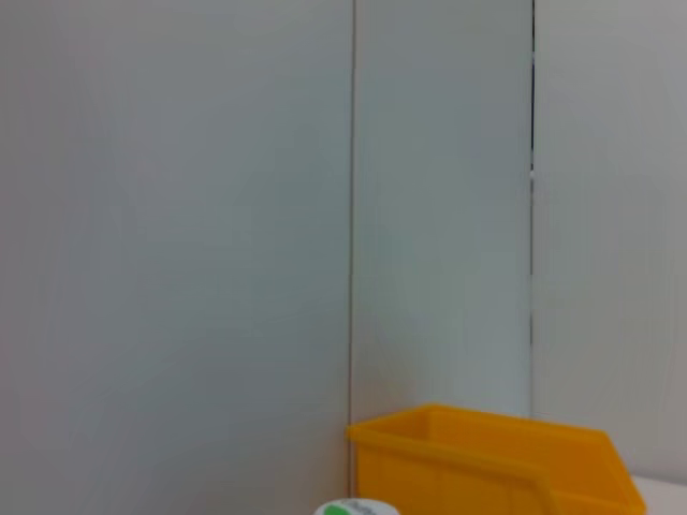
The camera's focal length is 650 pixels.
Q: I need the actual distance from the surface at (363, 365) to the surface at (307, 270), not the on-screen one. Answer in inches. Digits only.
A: 4.8
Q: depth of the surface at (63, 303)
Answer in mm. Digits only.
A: 408
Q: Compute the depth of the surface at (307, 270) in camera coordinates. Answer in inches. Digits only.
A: 22.5
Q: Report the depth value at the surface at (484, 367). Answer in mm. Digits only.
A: 818
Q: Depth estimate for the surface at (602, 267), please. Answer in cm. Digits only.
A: 86.3
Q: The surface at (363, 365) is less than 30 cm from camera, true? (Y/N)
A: N
